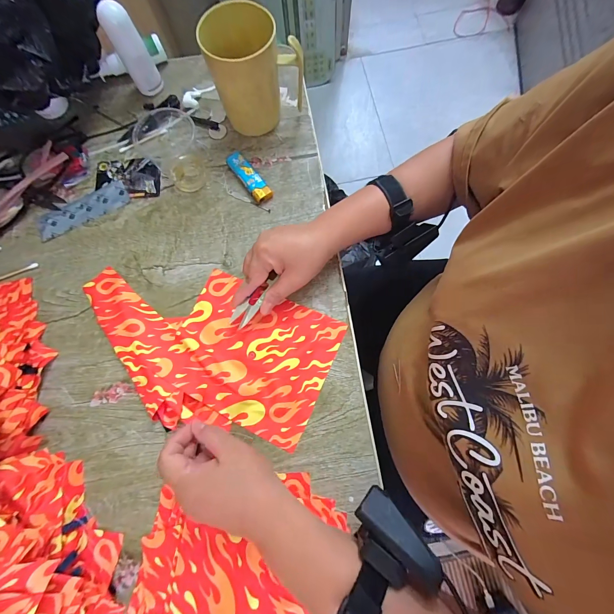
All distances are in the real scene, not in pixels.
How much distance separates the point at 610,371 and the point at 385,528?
0.187 meters

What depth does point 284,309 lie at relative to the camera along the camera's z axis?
0.354 meters

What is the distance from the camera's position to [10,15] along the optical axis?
0.280 metres

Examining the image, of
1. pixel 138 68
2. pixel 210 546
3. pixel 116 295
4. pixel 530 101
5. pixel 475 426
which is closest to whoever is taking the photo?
pixel 475 426

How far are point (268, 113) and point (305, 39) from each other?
1094mm

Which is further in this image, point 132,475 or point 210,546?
point 132,475

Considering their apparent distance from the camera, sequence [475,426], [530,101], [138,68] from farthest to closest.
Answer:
1. [138,68]
2. [530,101]
3. [475,426]

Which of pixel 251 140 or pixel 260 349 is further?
pixel 251 140

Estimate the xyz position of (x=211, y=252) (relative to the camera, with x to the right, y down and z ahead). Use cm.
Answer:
(-12.1, -6.8, 37.2)

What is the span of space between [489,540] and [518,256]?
0.191 m

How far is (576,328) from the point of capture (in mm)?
169

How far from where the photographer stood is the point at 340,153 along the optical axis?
46.86 inches

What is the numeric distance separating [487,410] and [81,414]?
405 millimetres

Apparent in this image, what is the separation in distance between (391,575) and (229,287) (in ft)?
1.006

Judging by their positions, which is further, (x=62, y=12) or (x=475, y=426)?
(x=62, y=12)

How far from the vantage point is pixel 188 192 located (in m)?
0.391

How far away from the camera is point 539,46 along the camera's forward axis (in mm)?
1297

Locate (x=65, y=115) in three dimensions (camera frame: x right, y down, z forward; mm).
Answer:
(-343, -271, 419)

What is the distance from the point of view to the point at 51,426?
329 mm

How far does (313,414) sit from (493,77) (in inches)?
69.78

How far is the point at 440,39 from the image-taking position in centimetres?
137.7

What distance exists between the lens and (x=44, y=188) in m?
0.393

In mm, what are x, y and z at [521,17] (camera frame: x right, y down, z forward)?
(964, -1300, 1325)
